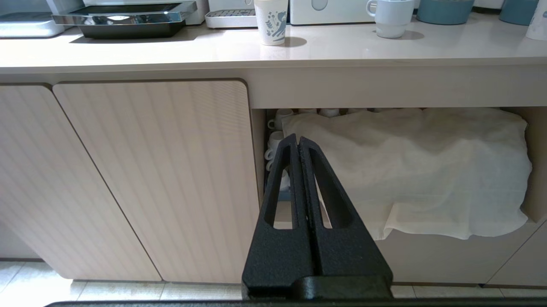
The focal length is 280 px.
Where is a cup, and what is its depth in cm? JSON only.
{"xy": [268, 19], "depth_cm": 55.4}
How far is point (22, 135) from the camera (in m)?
0.662
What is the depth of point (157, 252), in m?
0.946
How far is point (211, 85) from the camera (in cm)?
55.2
